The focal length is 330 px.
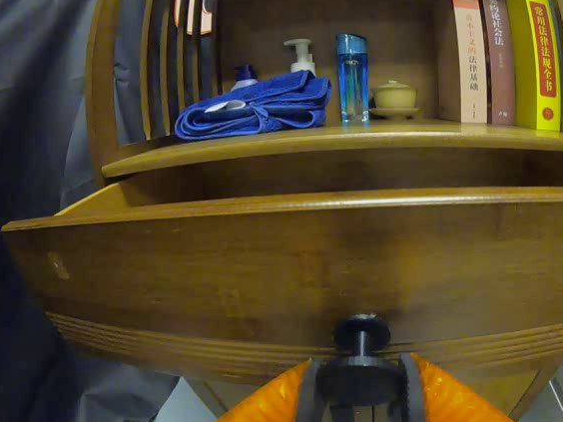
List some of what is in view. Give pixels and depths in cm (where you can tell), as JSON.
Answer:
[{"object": "countertop", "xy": [361, 139], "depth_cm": 25.1}, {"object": "blue tumbler", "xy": [352, 77], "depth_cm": 51.0}, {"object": "pump bottle", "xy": [301, 51], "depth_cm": 53.2}, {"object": "folded blue towel", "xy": [254, 106], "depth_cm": 35.7}, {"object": "small lidded cup", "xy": [394, 97], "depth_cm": 48.1}, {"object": "drawer knob", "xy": [361, 362]}]

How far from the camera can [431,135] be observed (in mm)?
236

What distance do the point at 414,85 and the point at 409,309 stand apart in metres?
0.545

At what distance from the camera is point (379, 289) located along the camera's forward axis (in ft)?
0.470

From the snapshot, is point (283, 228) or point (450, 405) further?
point (283, 228)

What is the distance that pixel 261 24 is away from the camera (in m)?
0.550

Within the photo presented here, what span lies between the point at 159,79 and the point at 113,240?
35.2 cm

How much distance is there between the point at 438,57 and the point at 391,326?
1.829 feet

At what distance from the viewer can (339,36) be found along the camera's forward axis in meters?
0.480

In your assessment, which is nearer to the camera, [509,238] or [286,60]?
[509,238]

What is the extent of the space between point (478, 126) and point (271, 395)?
374 mm

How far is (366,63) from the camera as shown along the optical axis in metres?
0.504

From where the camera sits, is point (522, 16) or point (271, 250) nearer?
point (271, 250)

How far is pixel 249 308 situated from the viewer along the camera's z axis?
0.163 meters

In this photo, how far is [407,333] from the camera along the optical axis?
5.80 inches

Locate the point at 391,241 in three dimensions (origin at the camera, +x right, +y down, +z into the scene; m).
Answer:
(0.047, 0.015, 0.135)

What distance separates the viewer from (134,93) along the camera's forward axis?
405mm

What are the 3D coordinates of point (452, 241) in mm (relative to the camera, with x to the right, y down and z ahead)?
(75, 15, 129)
